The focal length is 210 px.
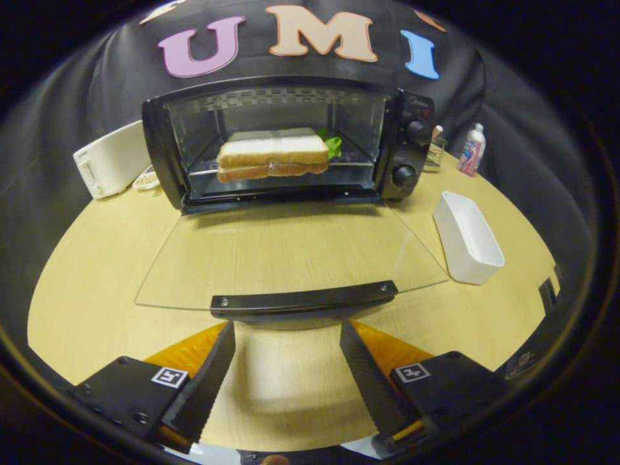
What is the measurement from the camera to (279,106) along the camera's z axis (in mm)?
345

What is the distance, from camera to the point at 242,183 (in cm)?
27.1

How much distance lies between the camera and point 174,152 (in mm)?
192

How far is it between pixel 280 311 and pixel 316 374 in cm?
7.2

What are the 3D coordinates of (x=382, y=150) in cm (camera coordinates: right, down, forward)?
(9.1, -11.5, 23.2)

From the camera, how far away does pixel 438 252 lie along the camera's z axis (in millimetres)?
242

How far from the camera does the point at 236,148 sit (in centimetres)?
19.6

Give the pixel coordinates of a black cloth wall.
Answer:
(64,97)

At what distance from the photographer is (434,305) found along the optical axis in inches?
7.23

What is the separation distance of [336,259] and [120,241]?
0.321 metres

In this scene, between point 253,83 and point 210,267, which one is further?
point 210,267

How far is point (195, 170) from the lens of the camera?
0.240 metres

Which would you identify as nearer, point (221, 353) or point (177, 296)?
point (221, 353)

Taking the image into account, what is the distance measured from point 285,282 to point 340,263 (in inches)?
2.50

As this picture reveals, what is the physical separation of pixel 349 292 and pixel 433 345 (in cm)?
11.7

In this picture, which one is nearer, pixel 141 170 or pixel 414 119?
pixel 414 119

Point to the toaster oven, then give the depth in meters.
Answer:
[284,145], 0.203 meters

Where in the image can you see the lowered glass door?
(290, 252)

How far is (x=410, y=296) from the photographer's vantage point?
0.636 feet

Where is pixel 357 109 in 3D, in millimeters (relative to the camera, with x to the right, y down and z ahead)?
(78, -218, 269)
